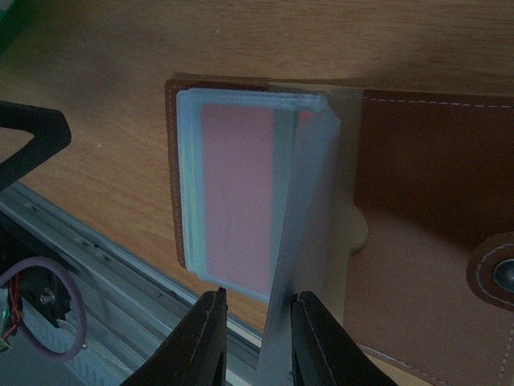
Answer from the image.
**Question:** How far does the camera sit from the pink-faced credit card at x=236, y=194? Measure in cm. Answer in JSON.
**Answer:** {"estimate_cm": 15.9}

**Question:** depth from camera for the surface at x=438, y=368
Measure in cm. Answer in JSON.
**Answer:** {"estimate_cm": 14.0}

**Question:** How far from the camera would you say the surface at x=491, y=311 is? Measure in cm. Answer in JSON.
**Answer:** {"estimate_cm": 12.3}

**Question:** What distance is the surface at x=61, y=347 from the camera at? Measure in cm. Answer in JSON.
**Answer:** {"estimate_cm": 33.6}

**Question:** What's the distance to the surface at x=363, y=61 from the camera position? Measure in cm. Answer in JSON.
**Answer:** {"estimate_cm": 12.4}

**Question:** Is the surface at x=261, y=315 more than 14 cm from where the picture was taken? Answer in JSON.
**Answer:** {"estimate": true}

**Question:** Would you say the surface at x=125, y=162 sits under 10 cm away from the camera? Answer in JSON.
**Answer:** {"estimate": false}

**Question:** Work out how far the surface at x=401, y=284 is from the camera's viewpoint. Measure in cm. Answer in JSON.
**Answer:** {"estimate_cm": 13.6}

